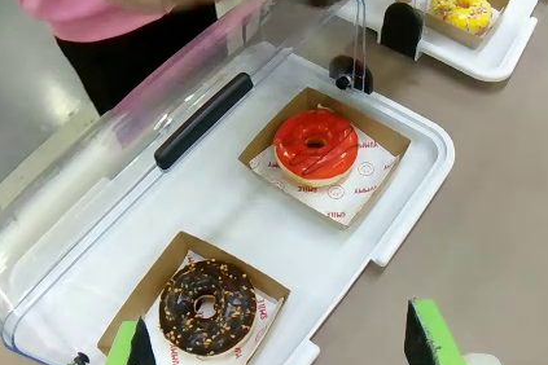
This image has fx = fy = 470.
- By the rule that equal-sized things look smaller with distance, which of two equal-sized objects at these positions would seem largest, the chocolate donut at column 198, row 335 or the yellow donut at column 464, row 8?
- The chocolate donut.
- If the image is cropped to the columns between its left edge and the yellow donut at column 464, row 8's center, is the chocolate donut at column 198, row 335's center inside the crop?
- Yes.
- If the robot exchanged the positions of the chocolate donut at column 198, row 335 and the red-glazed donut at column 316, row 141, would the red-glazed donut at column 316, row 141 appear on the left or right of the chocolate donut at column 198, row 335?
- Left.
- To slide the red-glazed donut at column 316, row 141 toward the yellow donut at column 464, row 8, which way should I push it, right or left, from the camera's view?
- Right.
